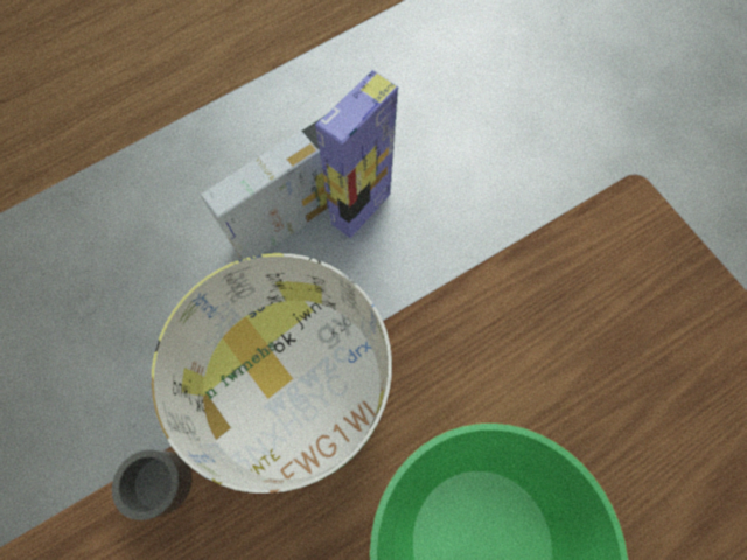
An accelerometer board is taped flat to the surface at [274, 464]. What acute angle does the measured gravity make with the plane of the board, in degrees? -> 90
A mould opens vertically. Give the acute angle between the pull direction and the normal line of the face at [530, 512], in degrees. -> 0
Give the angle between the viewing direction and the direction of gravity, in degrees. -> 19
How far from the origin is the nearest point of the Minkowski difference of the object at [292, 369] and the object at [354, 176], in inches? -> 1.7
